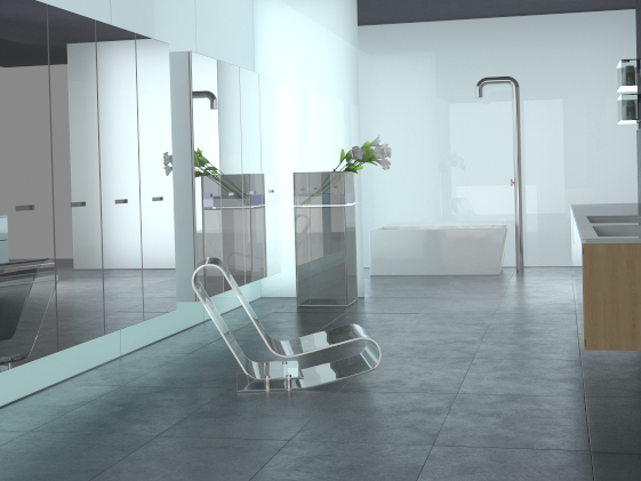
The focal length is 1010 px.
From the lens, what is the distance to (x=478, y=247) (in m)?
14.2

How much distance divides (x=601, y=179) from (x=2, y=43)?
10.9 meters

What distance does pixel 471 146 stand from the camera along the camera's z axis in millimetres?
15320

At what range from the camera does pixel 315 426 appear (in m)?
5.86

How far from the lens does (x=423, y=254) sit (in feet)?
47.3

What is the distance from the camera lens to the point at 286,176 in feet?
39.5

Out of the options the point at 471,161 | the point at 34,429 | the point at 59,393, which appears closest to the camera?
the point at 34,429

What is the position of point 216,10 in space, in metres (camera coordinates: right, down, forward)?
(-1.11, -2.45, 10.72)

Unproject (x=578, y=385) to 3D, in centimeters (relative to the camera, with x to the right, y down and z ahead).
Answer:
(171, 96, 677)

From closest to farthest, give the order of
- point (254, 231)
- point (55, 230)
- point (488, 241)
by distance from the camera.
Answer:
point (55, 230)
point (254, 231)
point (488, 241)

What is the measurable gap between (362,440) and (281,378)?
1418 millimetres

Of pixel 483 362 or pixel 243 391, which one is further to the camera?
pixel 483 362

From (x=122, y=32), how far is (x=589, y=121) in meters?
9.21

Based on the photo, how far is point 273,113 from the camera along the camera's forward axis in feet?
37.4

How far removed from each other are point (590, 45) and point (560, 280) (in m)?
3.82

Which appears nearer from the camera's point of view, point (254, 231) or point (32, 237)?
point (32, 237)

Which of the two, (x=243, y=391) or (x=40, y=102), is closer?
(x=40, y=102)

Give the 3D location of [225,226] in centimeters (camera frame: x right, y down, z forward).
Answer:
(-91, -13, 973)

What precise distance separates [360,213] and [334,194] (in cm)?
83

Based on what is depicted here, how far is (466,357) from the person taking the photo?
7.93 m

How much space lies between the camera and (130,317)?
24.9 ft

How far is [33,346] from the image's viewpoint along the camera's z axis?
6200 millimetres

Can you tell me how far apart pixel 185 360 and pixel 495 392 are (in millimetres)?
2661
